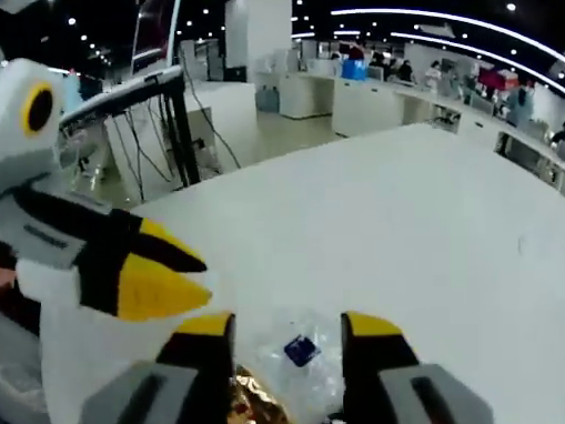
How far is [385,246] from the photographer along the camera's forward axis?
0.240 meters

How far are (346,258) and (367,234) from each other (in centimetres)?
4.7

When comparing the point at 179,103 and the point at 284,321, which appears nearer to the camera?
the point at 284,321

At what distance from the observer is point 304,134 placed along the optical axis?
2.786 metres

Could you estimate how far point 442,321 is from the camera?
15.7 centimetres

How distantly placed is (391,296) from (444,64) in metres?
5.290

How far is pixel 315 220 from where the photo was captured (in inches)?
11.12

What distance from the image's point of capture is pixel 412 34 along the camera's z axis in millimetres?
3329

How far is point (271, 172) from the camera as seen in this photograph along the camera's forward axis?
386 millimetres

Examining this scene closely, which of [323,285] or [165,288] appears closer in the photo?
[165,288]

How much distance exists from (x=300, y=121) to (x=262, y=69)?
4.540 feet

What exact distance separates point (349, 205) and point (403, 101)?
2506 mm

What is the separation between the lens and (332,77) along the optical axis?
250.0cm

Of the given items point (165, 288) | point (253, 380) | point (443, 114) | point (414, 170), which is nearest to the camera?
point (165, 288)

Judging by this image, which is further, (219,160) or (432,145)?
(219,160)

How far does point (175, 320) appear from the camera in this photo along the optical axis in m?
0.174

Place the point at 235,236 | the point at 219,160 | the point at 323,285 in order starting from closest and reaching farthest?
the point at 323,285, the point at 235,236, the point at 219,160

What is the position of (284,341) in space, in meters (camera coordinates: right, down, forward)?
(0.002, 0.101, 0.162)

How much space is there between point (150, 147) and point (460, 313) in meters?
1.787

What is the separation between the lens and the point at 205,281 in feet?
0.691

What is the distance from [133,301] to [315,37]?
5.977 metres

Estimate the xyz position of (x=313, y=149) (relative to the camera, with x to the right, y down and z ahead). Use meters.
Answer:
(0.065, -0.131, 0.471)

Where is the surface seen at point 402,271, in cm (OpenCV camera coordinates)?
(12.2, 6.1, 21.0)
